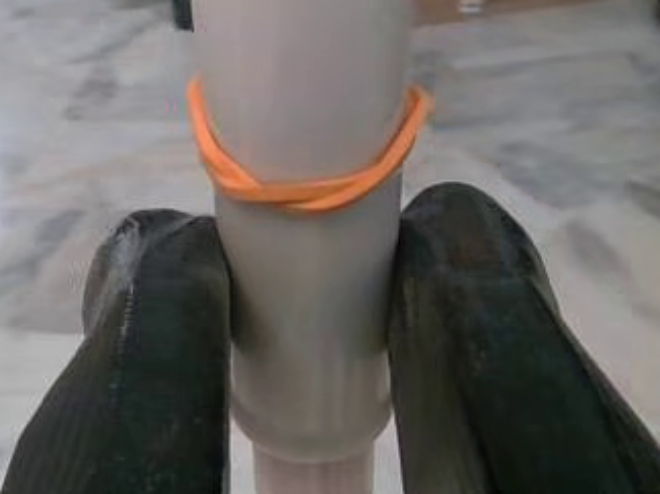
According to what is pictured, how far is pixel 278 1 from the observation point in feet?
0.22

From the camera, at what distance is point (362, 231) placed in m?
0.09

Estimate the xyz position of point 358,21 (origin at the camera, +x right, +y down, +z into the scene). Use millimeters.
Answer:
(2, -20, 72)

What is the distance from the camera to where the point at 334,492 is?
12.0 centimetres

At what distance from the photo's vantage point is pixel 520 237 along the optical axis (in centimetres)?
9.8

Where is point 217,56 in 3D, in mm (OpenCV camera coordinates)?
(-10, -18, 75)

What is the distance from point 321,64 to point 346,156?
0.035 ft

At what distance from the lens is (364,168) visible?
3.26 inches

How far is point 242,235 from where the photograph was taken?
0.272 ft

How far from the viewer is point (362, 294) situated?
0.306ft

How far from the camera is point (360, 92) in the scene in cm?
7.7

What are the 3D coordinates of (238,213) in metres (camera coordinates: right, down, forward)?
(-0.009, -0.003, 0.082)

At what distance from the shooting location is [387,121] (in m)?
0.08
